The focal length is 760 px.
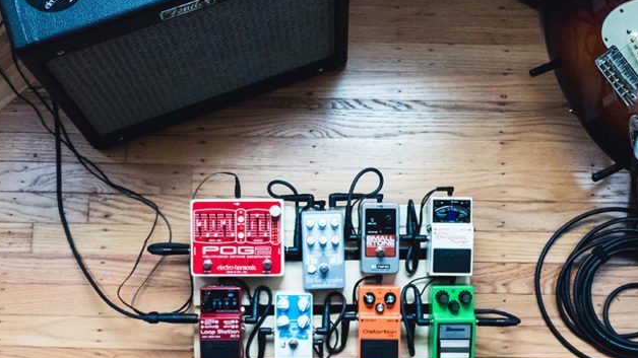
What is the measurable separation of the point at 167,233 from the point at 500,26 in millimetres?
873

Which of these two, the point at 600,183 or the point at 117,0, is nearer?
the point at 117,0

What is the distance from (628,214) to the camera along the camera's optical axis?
160cm

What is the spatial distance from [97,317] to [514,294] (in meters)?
0.86

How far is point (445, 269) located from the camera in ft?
4.77

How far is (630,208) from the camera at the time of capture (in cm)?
160

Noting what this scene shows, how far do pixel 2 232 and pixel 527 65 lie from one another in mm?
1196

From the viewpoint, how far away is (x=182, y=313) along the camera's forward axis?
4.90ft

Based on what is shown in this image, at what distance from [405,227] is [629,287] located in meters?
0.48

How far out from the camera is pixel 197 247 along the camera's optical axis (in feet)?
4.75

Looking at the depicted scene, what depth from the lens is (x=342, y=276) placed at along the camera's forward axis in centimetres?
146

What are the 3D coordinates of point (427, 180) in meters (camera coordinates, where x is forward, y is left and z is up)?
(1.63, -0.23, 0.00)

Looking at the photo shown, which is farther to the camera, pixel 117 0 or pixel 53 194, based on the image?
pixel 53 194

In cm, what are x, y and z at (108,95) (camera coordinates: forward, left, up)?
(146, 40, 16)

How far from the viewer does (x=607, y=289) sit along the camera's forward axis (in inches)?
61.8

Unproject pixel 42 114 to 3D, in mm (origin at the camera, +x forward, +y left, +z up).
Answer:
(1677, 602, 141)

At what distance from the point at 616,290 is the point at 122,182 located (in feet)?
3.48

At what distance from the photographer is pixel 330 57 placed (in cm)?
166

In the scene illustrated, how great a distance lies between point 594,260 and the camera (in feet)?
5.05

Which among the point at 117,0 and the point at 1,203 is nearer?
the point at 117,0

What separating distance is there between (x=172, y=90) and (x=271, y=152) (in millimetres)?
252
